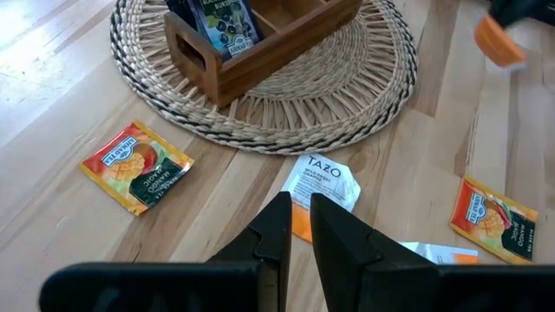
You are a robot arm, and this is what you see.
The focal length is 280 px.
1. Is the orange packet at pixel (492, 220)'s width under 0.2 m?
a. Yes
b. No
a
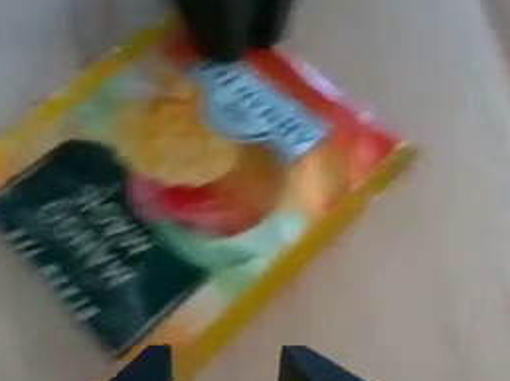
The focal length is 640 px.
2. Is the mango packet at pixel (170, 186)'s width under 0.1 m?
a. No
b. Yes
b
